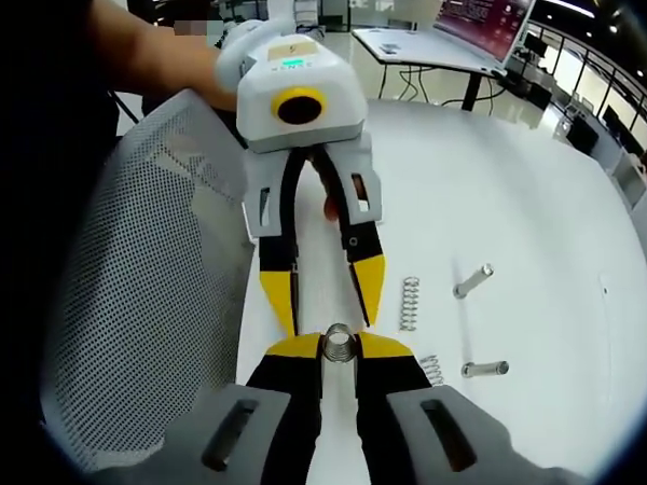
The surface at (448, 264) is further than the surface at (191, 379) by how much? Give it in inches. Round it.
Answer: roughly 2 inches
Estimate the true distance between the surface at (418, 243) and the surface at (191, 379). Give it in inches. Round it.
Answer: roughly 11 inches
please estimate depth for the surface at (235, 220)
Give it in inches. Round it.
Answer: roughly 10 inches
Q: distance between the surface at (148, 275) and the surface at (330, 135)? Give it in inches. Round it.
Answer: roughly 7 inches
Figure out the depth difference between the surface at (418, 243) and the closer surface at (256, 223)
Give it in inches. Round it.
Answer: roughly 4 inches
